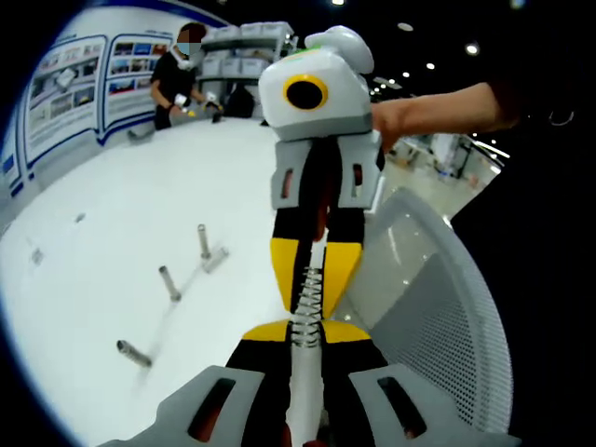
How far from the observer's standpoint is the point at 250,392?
4.5cm

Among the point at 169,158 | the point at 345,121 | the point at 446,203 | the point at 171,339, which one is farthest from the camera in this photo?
the point at 446,203

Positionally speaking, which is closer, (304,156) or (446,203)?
(304,156)

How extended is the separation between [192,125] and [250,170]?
1035mm

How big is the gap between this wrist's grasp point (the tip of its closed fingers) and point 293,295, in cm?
1.8

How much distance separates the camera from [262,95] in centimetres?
10.6

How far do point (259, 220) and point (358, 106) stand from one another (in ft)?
1.024

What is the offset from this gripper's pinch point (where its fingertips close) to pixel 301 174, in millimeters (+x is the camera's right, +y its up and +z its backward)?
(-3, 96, -21)

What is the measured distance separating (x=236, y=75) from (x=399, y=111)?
8.004ft

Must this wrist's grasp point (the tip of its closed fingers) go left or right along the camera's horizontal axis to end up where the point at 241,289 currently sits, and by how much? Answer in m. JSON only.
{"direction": "left", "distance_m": 0.085}

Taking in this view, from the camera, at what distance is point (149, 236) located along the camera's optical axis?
0.281 meters

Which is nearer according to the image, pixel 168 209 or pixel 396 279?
pixel 396 279

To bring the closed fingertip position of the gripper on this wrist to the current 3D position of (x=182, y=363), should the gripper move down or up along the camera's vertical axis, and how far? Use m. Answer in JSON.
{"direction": "down", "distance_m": 0.090}

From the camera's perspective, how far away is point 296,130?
0.430 ft

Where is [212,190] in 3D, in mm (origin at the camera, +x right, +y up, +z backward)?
(-216, 92, -445)

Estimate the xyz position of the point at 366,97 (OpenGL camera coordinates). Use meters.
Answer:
(0.042, 0.085, -0.103)

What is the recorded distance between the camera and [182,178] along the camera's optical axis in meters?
0.469

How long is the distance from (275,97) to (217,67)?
2.772 meters

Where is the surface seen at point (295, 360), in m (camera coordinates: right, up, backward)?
(-0.006, -0.151, -0.188)

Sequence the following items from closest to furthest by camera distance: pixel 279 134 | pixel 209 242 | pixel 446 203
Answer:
pixel 279 134 < pixel 209 242 < pixel 446 203

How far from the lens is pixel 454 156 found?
14.092 feet

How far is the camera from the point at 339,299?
112mm

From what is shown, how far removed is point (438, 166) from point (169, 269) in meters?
6.407

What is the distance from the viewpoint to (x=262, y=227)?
0.370m

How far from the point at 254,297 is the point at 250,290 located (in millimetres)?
13

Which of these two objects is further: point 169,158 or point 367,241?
point 169,158

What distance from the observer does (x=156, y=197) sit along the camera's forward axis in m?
0.374
